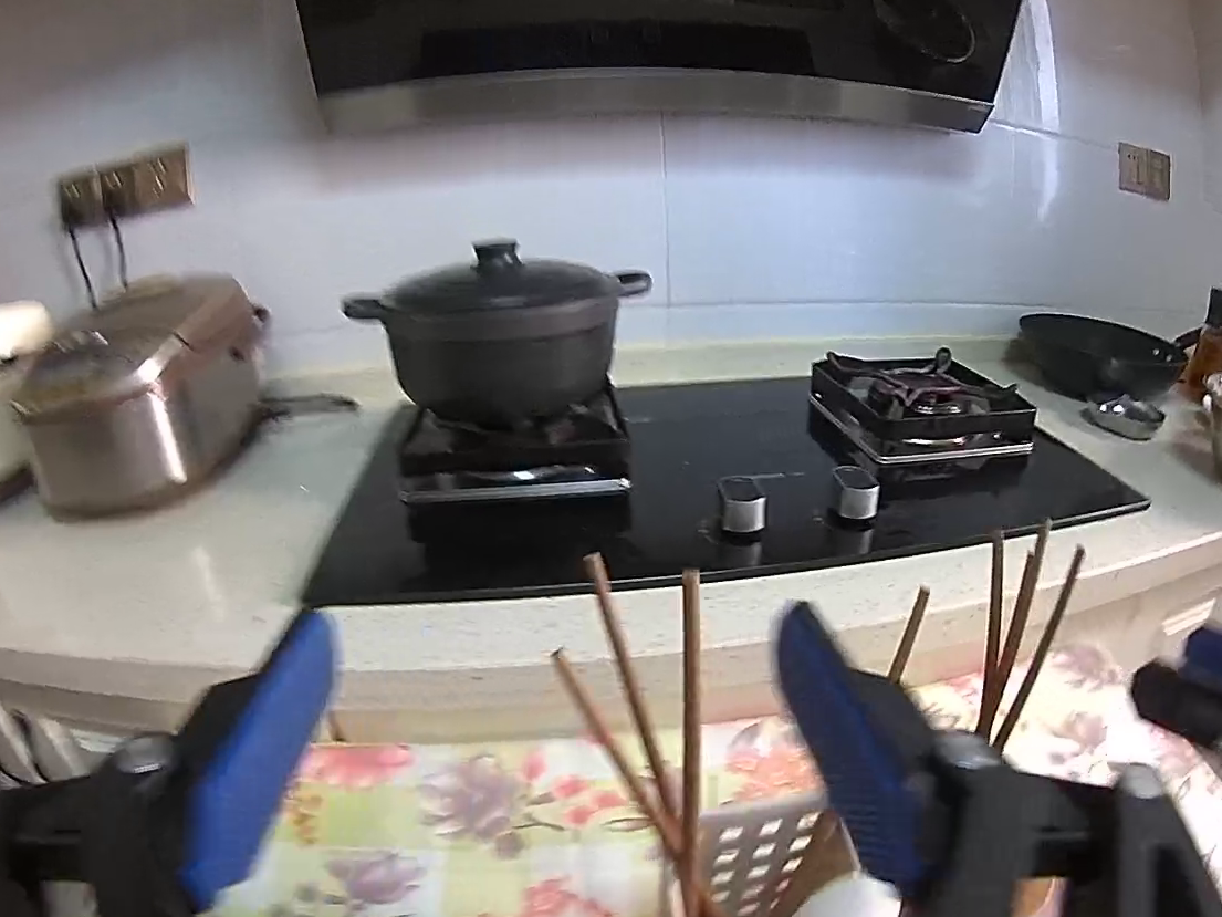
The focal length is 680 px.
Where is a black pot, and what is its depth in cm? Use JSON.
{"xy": [505, 337], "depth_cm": 56.6}
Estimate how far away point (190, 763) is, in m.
0.072
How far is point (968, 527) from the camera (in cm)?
51.4
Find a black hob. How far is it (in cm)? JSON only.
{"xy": [389, 552], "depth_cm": 54.5}
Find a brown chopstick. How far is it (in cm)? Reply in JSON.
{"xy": [1077, 562], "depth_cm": 21.4}
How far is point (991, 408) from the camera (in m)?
0.630
